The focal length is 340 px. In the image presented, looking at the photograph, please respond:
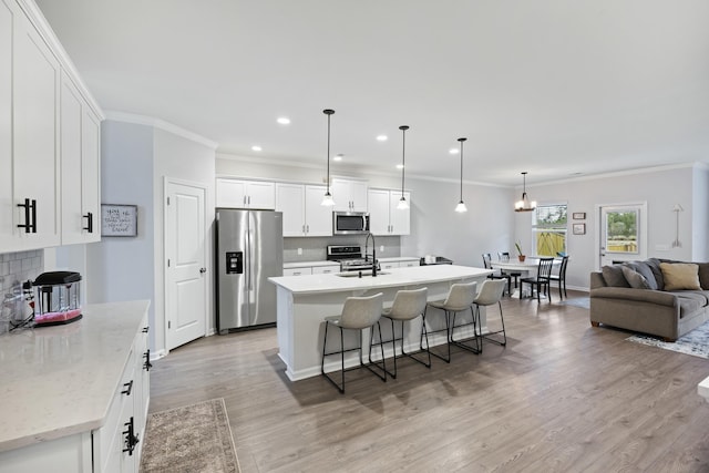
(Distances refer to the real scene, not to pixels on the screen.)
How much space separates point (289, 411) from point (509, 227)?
328 inches

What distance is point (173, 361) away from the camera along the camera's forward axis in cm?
376

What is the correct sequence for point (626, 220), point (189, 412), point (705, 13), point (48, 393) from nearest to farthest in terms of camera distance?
point (48, 393) < point (705, 13) < point (189, 412) < point (626, 220)

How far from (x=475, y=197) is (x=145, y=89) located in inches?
295

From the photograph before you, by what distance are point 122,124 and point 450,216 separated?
6.58 meters

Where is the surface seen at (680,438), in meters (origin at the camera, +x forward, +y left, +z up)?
(2.36, -2.29, -1.41)

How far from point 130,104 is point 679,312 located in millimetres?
6836

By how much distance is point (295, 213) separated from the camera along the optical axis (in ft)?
18.6

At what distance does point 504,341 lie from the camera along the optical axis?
169 inches

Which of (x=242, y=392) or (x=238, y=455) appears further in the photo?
(x=242, y=392)

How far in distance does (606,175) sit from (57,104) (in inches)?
358

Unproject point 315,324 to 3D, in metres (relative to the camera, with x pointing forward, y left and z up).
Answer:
(3.35, 0.39, -0.87)

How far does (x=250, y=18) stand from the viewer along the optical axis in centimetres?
203

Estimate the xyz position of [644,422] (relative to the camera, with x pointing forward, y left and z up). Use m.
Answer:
(2.54, -2.18, -1.40)

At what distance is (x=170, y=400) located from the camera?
9.49 ft

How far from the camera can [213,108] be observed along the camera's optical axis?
348 centimetres

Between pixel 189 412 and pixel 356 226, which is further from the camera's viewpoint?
pixel 356 226

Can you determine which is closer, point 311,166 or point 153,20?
point 153,20

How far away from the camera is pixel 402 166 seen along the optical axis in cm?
616

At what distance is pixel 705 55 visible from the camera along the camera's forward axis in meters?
2.49

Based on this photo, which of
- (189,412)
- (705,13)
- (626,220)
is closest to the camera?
(705,13)

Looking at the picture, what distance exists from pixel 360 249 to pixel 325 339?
10.8 feet

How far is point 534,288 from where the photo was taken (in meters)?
7.82
